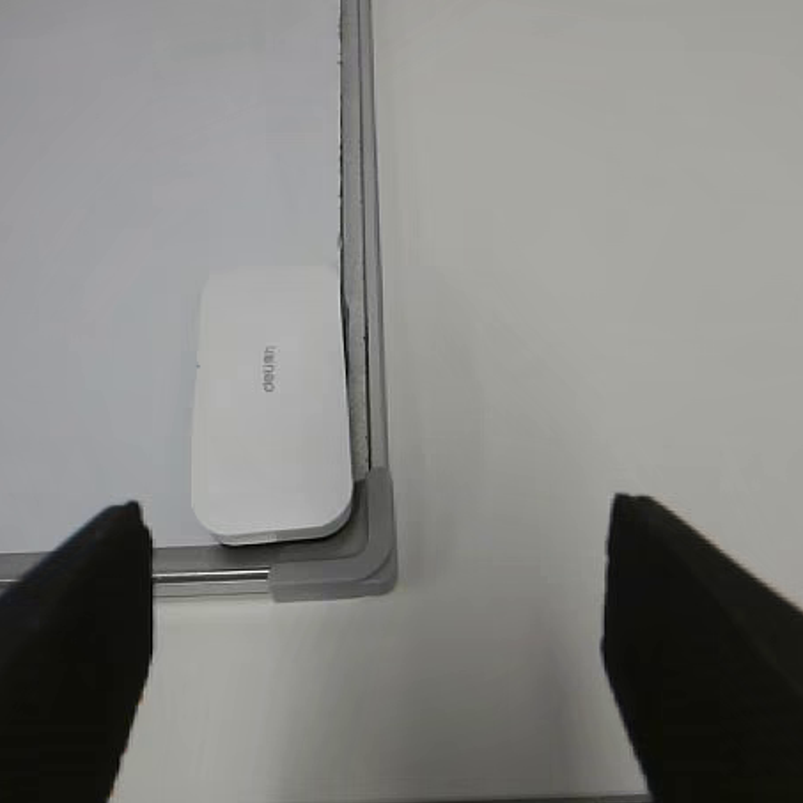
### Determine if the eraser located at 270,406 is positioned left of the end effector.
yes

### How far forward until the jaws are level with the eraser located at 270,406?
Approx. 7.0 inches.

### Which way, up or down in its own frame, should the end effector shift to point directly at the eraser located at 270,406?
Down.

